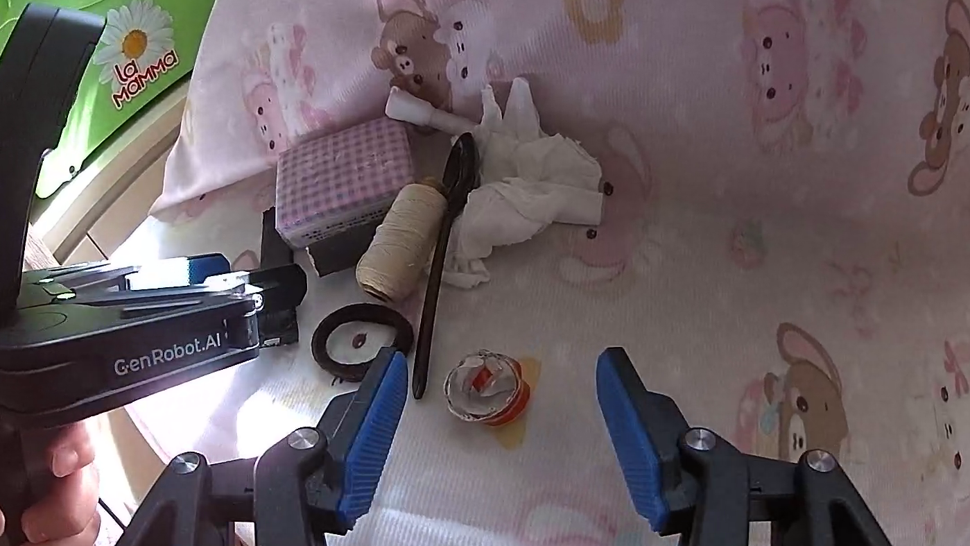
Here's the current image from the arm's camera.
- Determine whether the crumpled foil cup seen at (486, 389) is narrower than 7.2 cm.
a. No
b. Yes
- b. Yes
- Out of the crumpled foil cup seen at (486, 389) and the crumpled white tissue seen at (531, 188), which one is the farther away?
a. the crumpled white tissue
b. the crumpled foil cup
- a. the crumpled white tissue
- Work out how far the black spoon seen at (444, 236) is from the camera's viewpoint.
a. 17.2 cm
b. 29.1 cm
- a. 17.2 cm
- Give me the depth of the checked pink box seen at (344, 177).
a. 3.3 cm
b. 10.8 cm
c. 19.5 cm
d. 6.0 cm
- c. 19.5 cm
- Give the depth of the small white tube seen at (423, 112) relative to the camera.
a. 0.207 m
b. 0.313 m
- a. 0.207 m
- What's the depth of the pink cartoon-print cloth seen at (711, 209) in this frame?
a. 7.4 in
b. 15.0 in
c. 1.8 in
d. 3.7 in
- a. 7.4 in
